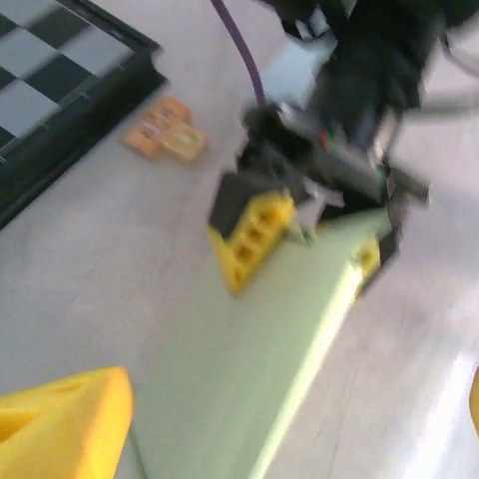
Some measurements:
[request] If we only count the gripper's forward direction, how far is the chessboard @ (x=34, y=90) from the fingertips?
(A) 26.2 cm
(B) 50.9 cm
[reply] A
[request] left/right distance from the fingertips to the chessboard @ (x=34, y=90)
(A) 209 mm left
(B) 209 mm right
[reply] A
